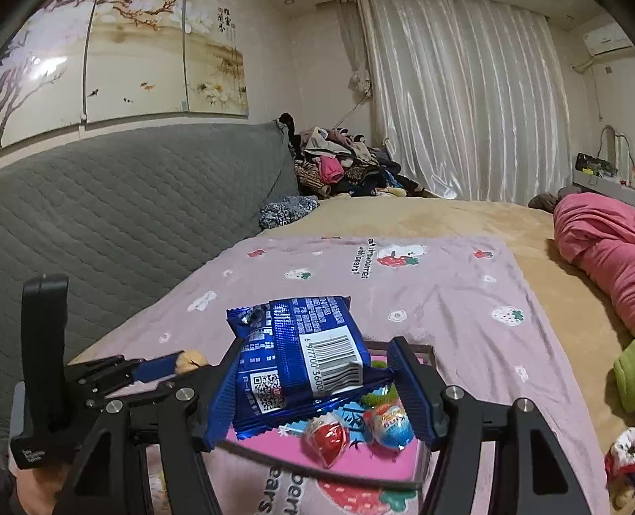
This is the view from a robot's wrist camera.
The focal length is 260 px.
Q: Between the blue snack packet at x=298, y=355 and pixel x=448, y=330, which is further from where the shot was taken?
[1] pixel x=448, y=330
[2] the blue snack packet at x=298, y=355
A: [1] pixel x=448, y=330
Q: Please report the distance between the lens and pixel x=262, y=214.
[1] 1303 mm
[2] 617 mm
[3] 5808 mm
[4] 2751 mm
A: [1] 1303 mm
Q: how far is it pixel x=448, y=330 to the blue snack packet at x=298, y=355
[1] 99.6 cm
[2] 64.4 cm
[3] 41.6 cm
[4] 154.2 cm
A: [3] 41.6 cm
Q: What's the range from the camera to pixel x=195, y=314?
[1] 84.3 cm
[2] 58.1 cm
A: [2] 58.1 cm
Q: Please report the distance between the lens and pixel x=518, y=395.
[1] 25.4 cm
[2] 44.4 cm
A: [1] 25.4 cm
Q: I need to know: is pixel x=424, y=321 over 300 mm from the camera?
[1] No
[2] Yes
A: [2] Yes
